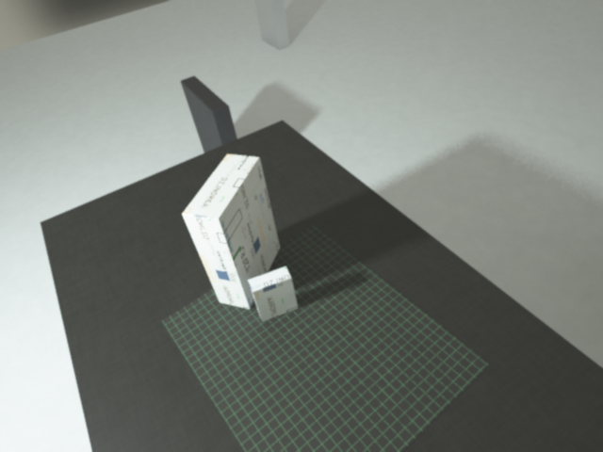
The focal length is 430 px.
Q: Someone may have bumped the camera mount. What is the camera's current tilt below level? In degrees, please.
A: 44
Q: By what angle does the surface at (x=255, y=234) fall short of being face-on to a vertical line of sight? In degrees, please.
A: 90
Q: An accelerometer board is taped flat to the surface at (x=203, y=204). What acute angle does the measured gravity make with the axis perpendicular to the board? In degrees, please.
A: 0
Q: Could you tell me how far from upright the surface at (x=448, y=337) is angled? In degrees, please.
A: 88
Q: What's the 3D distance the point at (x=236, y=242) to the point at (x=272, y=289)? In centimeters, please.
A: 9
